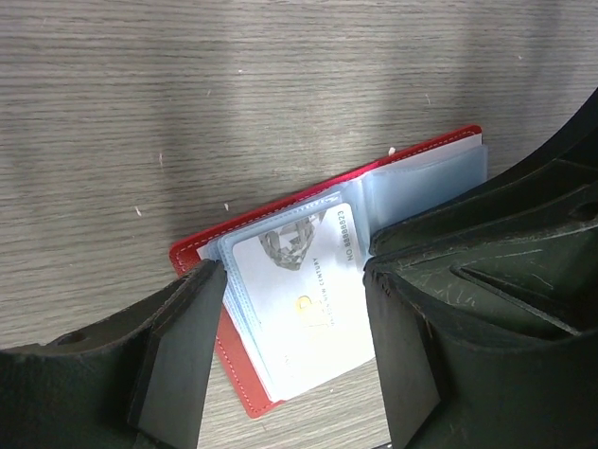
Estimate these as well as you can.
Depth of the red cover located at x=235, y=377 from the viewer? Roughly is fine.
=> Close to 18 cm.
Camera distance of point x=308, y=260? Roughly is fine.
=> Around 17 cm.
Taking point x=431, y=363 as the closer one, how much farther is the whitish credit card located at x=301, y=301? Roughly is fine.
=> That's about 9 cm.
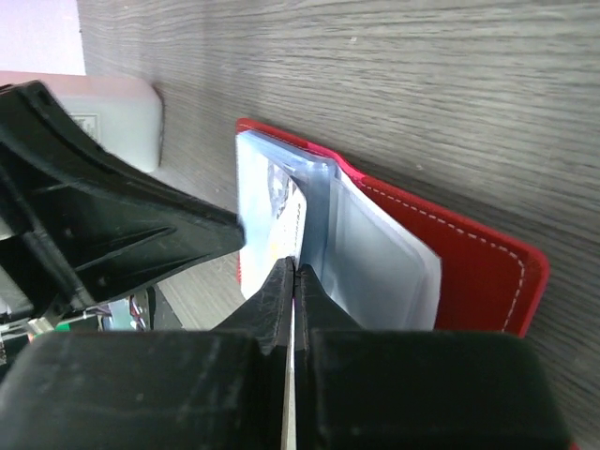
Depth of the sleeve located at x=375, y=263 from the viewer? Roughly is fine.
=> Close to 12 cm.
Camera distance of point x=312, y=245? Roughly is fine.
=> Around 15 cm.
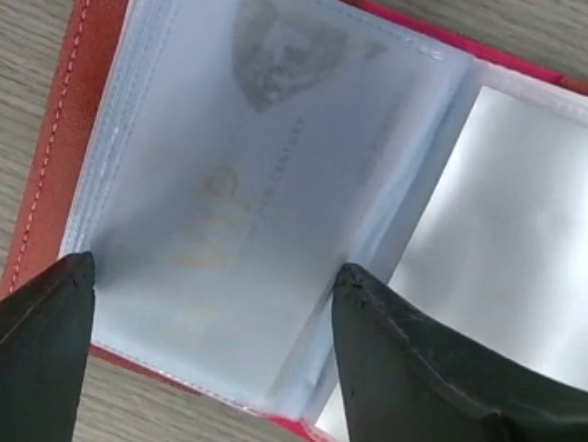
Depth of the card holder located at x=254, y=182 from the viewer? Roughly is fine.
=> Close to 14 cm.
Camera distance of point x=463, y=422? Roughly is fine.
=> Around 7 cm.
